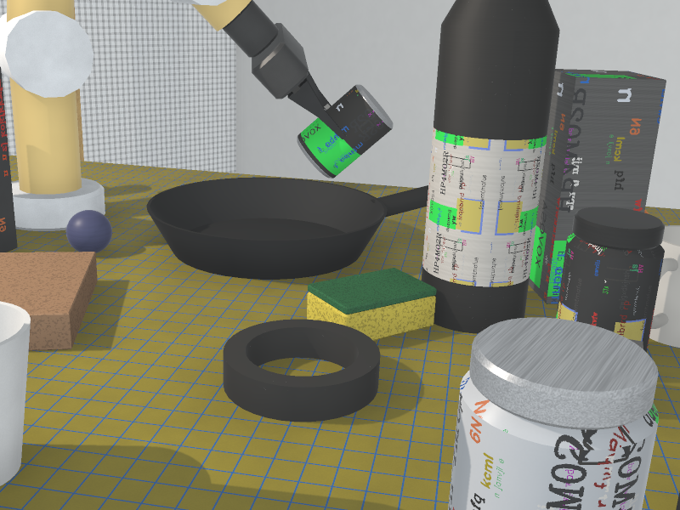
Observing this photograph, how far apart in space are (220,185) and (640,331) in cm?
50.2

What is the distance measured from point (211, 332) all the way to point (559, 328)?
0.348 m

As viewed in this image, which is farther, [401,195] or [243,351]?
[401,195]

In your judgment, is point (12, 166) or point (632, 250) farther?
point (12, 166)

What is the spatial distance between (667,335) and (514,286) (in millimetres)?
125

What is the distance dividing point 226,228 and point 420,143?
2.814 metres

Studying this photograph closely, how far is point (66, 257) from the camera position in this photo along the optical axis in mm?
683

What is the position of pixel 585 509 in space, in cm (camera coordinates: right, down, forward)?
(8.7, 9.0, 28.4)

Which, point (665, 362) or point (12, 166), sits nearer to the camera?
point (665, 362)

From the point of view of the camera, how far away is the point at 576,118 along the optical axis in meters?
0.650

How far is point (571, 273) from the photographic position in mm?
564

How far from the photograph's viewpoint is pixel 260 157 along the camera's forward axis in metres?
4.501

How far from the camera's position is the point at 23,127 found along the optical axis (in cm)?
82.9

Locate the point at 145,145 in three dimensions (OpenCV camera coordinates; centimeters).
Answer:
(-103.2, -58.0, 425.3)

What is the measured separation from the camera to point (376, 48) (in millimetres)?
3689

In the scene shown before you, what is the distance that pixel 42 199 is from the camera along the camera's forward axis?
32.73 inches

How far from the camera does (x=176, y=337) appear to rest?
605 millimetres
